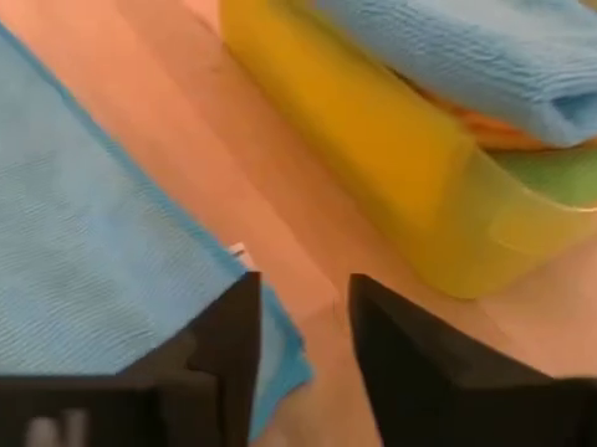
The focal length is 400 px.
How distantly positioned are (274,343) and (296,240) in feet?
0.16

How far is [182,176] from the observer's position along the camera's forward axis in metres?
0.19

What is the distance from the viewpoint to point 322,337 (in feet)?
0.49

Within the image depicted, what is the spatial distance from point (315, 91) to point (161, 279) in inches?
4.55

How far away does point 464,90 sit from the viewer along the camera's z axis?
0.396 feet

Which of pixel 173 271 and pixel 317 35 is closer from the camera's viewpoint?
pixel 173 271

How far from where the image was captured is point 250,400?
0.264 ft

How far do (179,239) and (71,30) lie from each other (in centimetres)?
19.5

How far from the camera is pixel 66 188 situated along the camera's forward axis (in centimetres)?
17.5

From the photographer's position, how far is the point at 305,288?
0.533ft

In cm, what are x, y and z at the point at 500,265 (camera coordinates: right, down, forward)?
(7.4, 1.5, 15.2)

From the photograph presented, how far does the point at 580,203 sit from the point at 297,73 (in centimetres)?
13.6

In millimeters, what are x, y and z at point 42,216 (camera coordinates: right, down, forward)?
(-108, -3, 163)

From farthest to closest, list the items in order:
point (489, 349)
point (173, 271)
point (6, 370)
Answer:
1. point (173, 271)
2. point (6, 370)
3. point (489, 349)

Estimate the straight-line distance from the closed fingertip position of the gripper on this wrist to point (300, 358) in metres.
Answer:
0.04

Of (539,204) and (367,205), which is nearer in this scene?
(539,204)

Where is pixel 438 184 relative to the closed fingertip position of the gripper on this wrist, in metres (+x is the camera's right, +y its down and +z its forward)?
(0.046, -0.033, 0.037)

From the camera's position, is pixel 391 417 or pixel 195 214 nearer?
pixel 391 417

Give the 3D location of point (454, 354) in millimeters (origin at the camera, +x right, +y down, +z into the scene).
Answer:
(24, 20, 63)

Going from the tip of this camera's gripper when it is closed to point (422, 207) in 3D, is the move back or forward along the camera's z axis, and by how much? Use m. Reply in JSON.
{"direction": "forward", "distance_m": 0.049}

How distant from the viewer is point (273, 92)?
235 mm

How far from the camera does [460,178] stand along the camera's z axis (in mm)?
138

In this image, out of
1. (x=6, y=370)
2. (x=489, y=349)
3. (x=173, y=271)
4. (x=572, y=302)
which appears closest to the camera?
(x=489, y=349)

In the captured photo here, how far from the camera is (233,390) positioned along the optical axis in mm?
63

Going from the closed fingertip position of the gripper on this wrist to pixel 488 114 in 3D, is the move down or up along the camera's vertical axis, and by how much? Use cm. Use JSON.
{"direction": "up", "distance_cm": 5.0}

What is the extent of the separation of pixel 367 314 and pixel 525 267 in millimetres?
101

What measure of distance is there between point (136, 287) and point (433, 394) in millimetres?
121
